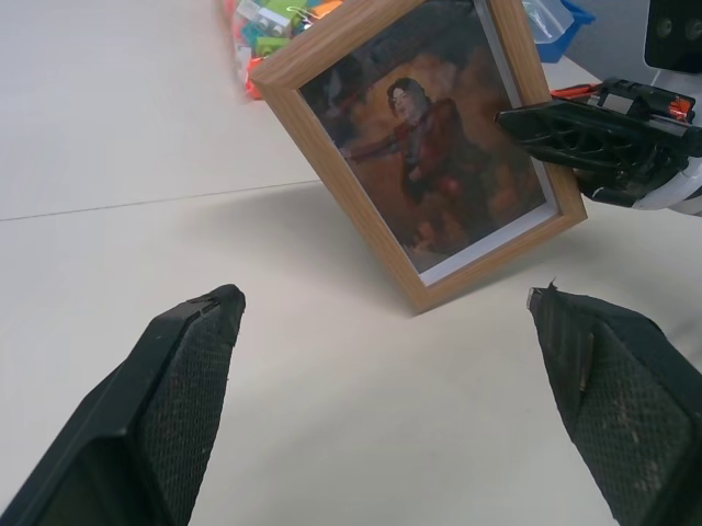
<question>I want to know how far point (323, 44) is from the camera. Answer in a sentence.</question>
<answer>Point (323, 44) sits 0.20m from the camera.</answer>
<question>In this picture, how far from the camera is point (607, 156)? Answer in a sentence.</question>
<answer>Point (607, 156) is at a depth of 0.22m.</answer>
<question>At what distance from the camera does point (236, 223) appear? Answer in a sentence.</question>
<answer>From the look of it, point (236, 223) is 0.30m from the camera.</answer>
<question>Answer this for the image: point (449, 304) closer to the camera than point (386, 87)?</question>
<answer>No.</answer>
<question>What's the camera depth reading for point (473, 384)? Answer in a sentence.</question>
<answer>In this image, the depth of point (473, 384) is roughly 0.26m.</answer>
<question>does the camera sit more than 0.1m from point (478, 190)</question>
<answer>Yes.</answer>
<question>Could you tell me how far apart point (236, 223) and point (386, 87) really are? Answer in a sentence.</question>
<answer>The real-world distance between point (236, 223) and point (386, 87) is approximately 0.14m.</answer>
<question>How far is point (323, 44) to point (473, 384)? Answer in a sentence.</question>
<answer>Measured point to point, point (323, 44) and point (473, 384) are 0.20m apart.</answer>
